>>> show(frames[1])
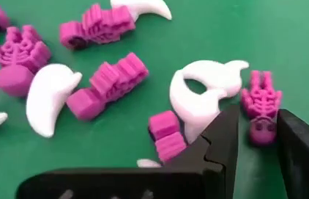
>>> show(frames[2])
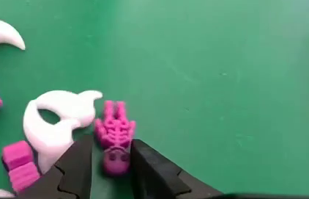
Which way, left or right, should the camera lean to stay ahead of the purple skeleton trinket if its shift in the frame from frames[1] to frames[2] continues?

left

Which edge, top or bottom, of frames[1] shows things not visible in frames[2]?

bottom

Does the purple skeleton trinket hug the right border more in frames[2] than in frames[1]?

no

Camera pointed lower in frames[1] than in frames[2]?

yes

